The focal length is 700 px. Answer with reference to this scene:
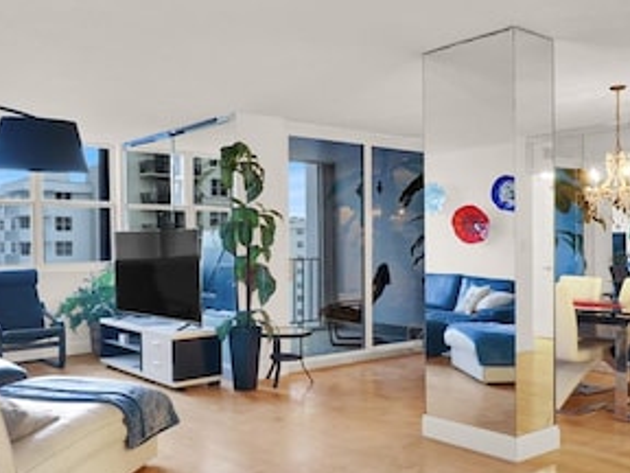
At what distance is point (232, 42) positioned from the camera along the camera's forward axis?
13.2 feet

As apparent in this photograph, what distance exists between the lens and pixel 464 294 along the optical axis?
14.4 feet

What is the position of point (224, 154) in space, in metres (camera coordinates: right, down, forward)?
(-0.76, -0.68, 5.78)

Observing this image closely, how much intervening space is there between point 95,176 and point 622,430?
5.64 m

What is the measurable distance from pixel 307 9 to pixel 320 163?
3471mm

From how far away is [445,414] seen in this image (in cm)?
428

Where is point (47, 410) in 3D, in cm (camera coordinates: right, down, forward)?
(-123, 80, 311)

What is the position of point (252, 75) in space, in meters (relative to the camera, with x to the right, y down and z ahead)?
(-0.44, -1.09, 4.78)

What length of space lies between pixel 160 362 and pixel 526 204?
320 cm

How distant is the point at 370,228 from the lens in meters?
6.92

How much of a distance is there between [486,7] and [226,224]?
9.55ft

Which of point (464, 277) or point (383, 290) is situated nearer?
point (464, 277)

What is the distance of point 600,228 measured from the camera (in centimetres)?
642

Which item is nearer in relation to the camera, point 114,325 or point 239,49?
point 239,49

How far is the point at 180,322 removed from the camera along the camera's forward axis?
6019 millimetres

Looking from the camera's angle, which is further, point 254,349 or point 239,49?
point 254,349

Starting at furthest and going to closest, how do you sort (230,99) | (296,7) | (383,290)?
(383,290) > (230,99) > (296,7)

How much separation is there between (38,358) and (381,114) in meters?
4.13

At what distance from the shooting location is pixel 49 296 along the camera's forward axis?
7.17 m

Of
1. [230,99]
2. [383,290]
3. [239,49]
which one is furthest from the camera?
[383,290]

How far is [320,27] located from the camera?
376cm

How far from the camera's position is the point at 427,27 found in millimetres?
3813

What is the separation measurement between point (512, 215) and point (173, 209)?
15.0ft
